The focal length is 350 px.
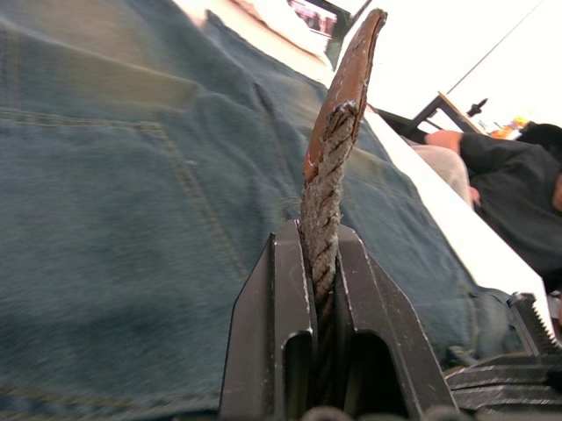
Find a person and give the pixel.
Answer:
[509, 175]

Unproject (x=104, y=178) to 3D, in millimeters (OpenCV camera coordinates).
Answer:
(-93, -15, 180)

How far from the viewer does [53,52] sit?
221 mm

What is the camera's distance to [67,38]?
0.796ft

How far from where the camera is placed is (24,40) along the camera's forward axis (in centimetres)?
21.4

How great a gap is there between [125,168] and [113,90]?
0.245ft

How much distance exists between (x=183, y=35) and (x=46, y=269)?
0.914 feet

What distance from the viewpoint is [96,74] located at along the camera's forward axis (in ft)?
0.760

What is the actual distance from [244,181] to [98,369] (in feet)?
0.489

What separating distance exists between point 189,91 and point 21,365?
0.222 meters

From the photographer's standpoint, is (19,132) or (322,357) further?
(19,132)

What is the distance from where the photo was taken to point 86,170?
0.177 m

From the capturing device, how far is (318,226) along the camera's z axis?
7.2 centimetres

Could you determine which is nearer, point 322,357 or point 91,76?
point 322,357

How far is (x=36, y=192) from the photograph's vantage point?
15.4 cm

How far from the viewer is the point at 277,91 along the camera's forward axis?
408 mm

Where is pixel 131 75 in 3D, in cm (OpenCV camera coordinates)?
(-11.0, -9.8, 25.2)

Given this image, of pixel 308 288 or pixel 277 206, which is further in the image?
pixel 277 206
